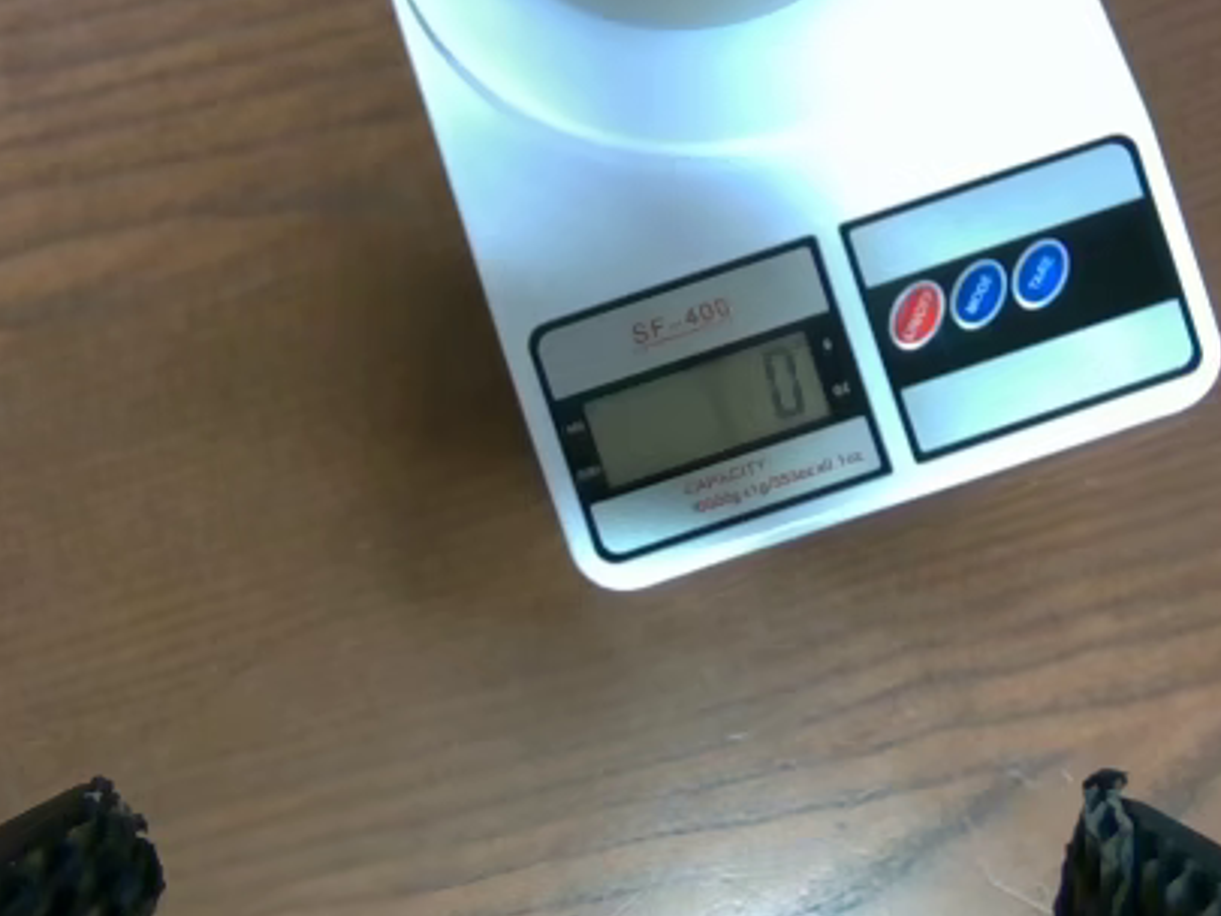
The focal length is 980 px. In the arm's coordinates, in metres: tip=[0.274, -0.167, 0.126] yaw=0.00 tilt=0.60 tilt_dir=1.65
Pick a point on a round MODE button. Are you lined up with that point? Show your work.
Round MODE button: pixel (1041, 275)
Where the gripper would land, going straight down: (633, 738)
Error right in the picture ~ 0.090 m
Error up in the picture ~ 0.104 m
Picture right, in the arm's axes = (cos(yaw), sin(yaw)) = (cos(0.00), sin(0.00)) = (1.000, 0.000)
Picture up, in the arm's axes = (-sin(yaw), cos(yaw)) = (0.000, 1.000)
Move = error right * picture right + error up * picture up = 0.090 * (1.000, 0.000) + 0.104 * (0.000, 1.000) = (0.090, 0.104) m
New position = tip + move = (0.274, -0.167) + (0.090, 0.104) = (0.364, -0.063) m
Length of the move = sqrt(0.090**2 + 0.104**2) = 0.138 m
Lined up (within 0.02 m)? 0.138 >= 0.02, so no
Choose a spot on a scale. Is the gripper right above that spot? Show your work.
Scale: pixel (815, 185)
Where the gripper would land, going straight down: (633, 738)
Error right in the picture ~ 0.040 m
Error up in the picture ~ 0.123 m
Picture right, in the arm's axes = (cos(yaw), sin(yaw)) = (cos(0.00), sin(0.00)) = (1.000, 0.000)
Picture up, in the arm's axes = (-sin(yaw), cos(yaw)) = (0.000, 1.000)
Move = error right * picture right + error up * picture up = 0.040 * (1.000, 0.000) + 0.123 * (0.000, 1.000) = (0.040, 0.123) m
New position = tip + move = (0.274, -0.167) + (0.040, 0.123) = (0.314, -0.044) m
Length of the move = sqrt(0.040**2 + 0.123**2) = 0.129 m
Lined up (within 0.02 m)? 0.129 >= 0.02, so no
